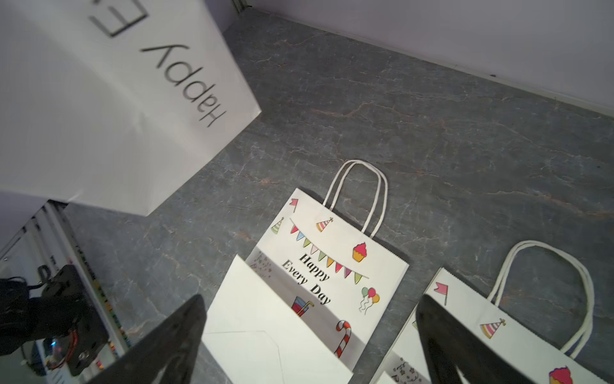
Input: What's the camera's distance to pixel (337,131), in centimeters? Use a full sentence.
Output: From the viewpoint of this photo, pixel (337,131) is 41.4 centimeters away.
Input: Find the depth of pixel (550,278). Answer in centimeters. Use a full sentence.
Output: Pixel (550,278) has a depth from the camera of 26.5 centimeters.
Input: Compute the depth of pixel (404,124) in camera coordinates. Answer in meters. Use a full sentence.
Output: Looking through the camera, pixel (404,124) is about 0.385 meters away.
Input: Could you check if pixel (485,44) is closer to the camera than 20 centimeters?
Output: no
